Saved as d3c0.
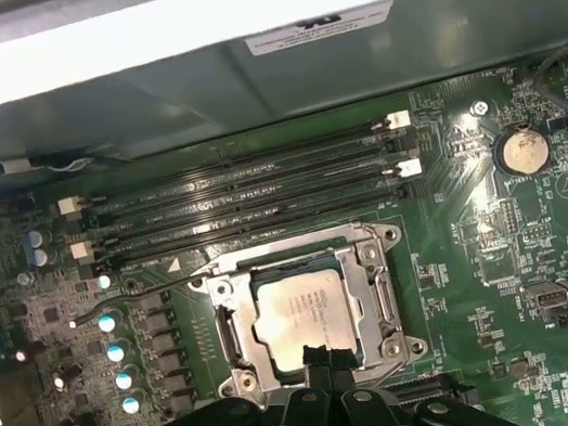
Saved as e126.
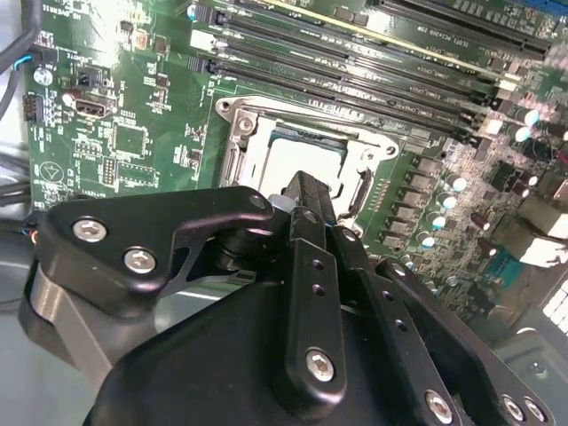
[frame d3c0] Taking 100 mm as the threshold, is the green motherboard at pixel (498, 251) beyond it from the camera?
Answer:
yep
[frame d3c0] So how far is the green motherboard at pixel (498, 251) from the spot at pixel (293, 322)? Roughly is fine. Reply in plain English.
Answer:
Roughly 103 mm in a straight line.
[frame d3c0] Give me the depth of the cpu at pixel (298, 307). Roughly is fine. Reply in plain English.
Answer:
The cpu at pixel (298, 307) sits about 200 mm away.
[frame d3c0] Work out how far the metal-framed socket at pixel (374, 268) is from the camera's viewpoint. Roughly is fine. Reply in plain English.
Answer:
199 mm from the camera.
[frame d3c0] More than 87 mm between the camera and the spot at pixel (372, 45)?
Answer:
yep
